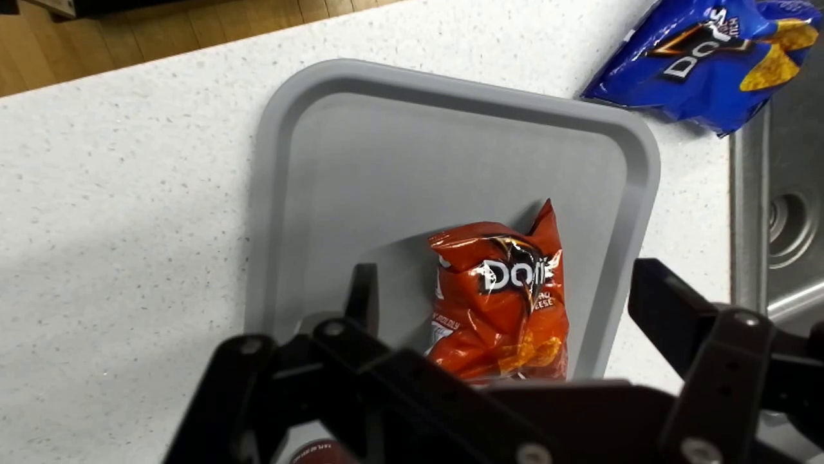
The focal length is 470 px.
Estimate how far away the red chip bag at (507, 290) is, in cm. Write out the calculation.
True size ≈ 9.3 cm
Edges: (435, 292), (562, 289)
Size in pixels = √((562 − 435)² + (292 − 289)²) = 127 px
Depth = focal length × true size ÷ size in pixels = 470 × 9.3 ÷ 127 = 34.4 cm
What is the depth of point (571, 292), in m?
0.40
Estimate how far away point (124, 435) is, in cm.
33.6
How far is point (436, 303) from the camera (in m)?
0.35
